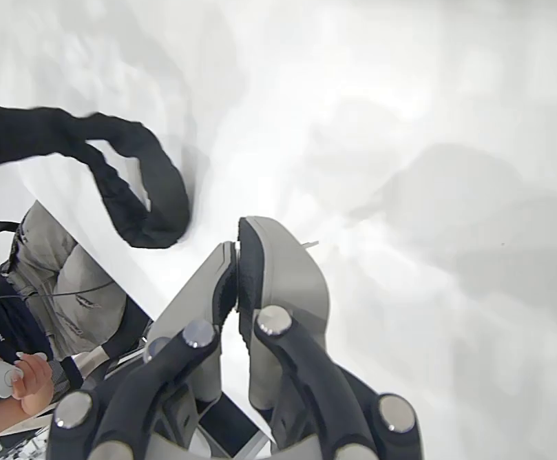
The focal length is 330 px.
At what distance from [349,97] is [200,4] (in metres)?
0.113

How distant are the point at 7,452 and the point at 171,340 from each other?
125.4 centimetres

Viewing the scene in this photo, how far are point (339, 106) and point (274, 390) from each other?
5.60 inches

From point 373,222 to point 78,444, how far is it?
16.4 centimetres

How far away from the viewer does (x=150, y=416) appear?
0.064 m

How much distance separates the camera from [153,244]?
0.292 m

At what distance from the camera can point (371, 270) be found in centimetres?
19.9

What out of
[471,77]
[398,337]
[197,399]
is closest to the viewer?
[197,399]

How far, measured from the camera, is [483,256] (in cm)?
16.1

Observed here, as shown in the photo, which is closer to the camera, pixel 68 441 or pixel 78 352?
pixel 68 441

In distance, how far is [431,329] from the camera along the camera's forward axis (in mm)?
189

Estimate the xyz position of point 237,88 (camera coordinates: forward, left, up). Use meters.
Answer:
(0.206, 0.027, 0.088)

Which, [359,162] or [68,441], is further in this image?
[359,162]

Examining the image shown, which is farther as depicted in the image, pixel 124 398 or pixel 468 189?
pixel 468 189

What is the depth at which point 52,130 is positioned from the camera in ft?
0.536

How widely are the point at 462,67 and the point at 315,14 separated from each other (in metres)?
0.074

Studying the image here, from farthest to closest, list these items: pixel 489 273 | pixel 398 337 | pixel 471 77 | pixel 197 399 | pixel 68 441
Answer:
pixel 398 337 > pixel 489 273 > pixel 471 77 > pixel 197 399 > pixel 68 441

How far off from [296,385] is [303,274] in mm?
35

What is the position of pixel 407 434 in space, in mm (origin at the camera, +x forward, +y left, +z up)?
(68, -27, -43)

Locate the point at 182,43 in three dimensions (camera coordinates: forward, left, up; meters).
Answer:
(0.217, 0.065, 0.126)

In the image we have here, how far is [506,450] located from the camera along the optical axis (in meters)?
0.185

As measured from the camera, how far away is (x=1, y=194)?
246.4 centimetres

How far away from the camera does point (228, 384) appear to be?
1.119 ft
